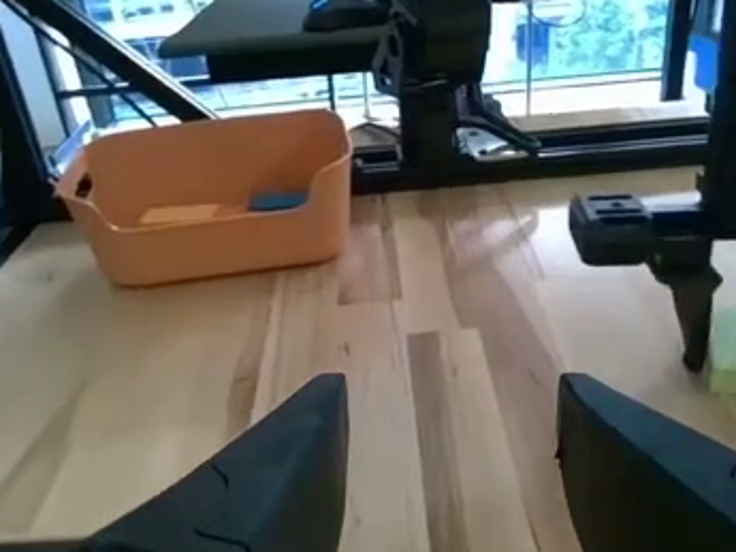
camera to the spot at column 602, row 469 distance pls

About 8.5 centimeters

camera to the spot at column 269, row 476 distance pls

About 7.1 centimeters

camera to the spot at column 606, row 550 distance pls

About 8.5 centimeters

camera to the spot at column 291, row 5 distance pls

About 111.9 centimeters

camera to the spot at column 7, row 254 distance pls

About 57.3 centimeters

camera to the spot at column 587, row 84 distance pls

About 330.8 centimeters

